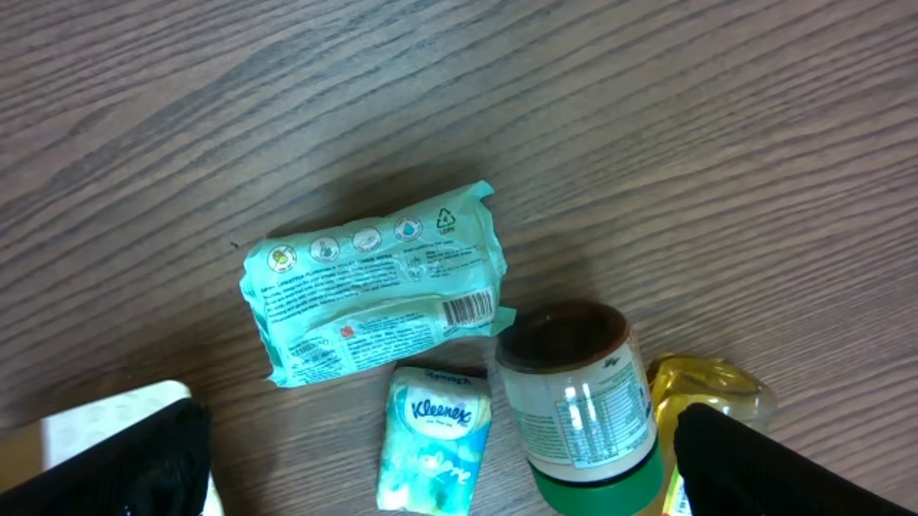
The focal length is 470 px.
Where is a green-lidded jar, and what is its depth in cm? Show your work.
Pixel: (568, 353)
Opposite edges: (519, 428), (648, 395)
Span in pixels = sqrt((648 - 519)^2 + (428 - 395)^2) = 133 px
Actual span: about 5.9 cm
Distance from the camera = focal length * actual span / span in pixels = 470 * 5.9 / 133 = 20.8 cm
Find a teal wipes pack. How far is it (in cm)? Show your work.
Pixel: (438, 410)
Opposite edges: (386, 437), (483, 448)
Span in pixels = sqrt((483 - 386)^2 + (448 - 437)^2) = 98 px
Actual span: about 5.0 cm
Distance from the camera = focal length * actual span / span in pixels = 470 * 5.0 / 98 = 24.0 cm
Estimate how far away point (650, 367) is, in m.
0.268
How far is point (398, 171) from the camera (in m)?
0.228
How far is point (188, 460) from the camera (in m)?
0.087
